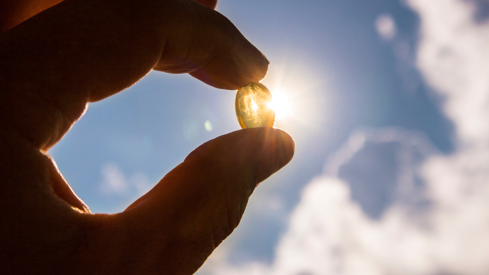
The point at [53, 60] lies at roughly 0.046 m from the camera.
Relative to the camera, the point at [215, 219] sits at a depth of 0.056 m.
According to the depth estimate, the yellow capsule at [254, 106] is 0.087 m from the camera.
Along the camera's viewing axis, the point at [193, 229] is 0.053 m out.
